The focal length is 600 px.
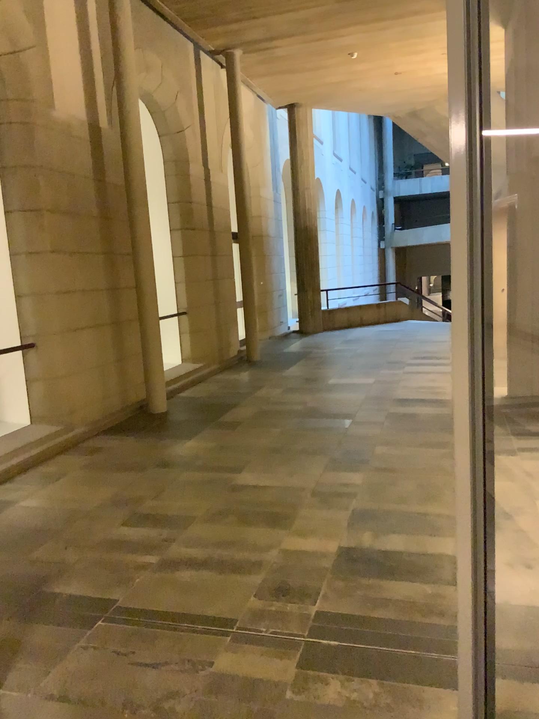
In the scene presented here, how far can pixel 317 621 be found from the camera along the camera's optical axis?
8.23ft

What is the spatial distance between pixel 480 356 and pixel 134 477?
3405mm

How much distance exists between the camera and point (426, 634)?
238 centimetres

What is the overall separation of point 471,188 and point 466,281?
0.69 feet

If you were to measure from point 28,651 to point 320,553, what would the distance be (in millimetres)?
1420

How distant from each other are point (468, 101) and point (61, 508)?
3.53 m

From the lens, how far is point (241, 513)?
365 centimetres

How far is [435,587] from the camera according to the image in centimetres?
271

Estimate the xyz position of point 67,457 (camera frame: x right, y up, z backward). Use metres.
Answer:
(-1.64, -0.87, -4.89)

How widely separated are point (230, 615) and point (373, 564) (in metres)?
0.77

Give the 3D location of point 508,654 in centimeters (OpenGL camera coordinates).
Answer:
(91, -115, -227)

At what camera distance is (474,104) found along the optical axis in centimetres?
128

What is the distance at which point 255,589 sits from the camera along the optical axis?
9.09ft

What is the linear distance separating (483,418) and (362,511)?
7.21 ft

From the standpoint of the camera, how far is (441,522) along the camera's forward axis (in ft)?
10.9

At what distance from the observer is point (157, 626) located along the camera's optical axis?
2539 mm

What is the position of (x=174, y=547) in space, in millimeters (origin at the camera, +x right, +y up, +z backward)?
(-514, -1068, -3258)

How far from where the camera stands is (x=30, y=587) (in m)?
2.92
